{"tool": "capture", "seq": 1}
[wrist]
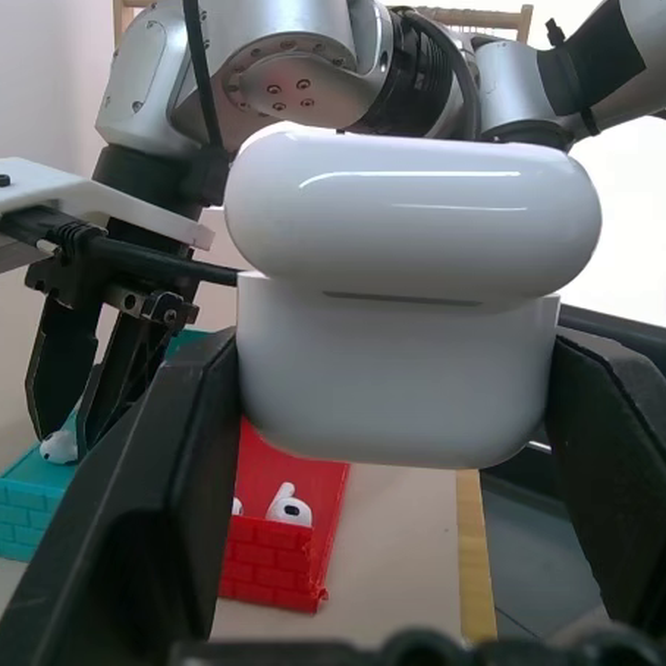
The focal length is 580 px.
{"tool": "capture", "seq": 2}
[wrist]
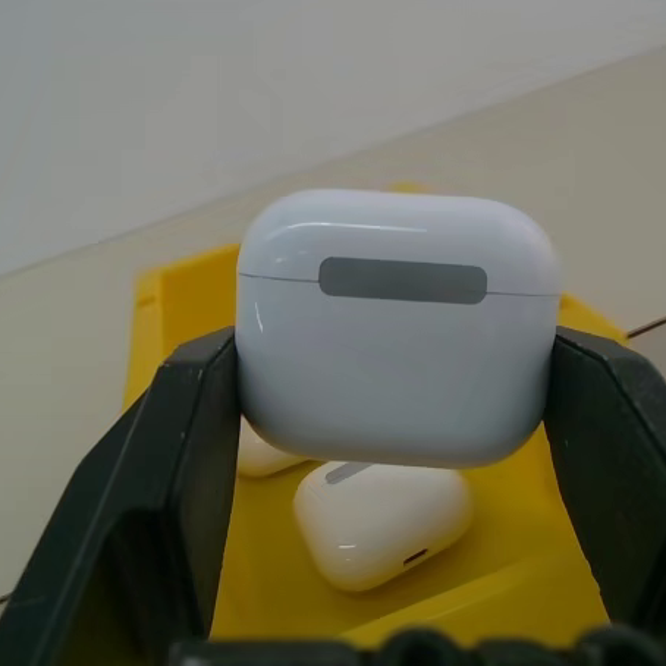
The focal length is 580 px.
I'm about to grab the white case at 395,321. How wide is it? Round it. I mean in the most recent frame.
~5 centimetres
